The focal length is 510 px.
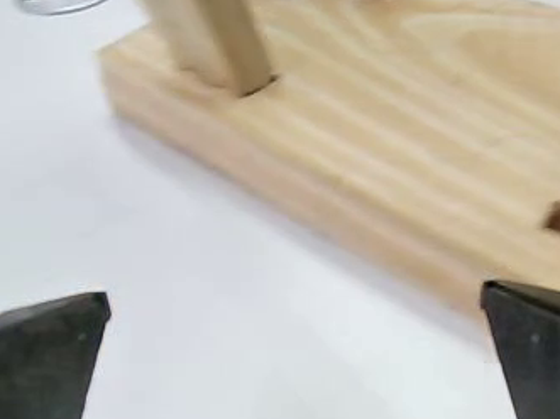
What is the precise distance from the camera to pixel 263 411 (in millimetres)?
143

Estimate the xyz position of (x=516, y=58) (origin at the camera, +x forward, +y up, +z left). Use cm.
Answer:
(22.1, 5.9, -9.5)

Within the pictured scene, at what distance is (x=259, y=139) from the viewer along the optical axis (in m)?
0.19

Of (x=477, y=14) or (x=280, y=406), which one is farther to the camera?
(x=477, y=14)

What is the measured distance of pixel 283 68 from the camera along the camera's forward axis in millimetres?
218

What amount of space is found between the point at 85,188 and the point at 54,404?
14.8 cm

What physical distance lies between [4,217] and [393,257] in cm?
14.9

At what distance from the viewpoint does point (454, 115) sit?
195mm

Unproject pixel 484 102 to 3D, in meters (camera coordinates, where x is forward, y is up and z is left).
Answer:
(0.201, 0.039, -0.075)

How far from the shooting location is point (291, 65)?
0.22 metres

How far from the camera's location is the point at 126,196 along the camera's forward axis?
206 millimetres

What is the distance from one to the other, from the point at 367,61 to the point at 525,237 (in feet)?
0.33

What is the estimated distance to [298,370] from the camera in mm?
153

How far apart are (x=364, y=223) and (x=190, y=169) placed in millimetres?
80

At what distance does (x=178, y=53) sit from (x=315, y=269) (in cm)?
10.2

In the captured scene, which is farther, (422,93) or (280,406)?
(422,93)

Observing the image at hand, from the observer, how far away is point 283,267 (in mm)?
180

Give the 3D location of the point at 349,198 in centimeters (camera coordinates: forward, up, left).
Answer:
(17.3, 0.3, -2.3)

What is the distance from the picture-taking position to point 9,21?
11.75 inches

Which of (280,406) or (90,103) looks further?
(90,103)

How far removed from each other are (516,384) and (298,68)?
16.2 cm
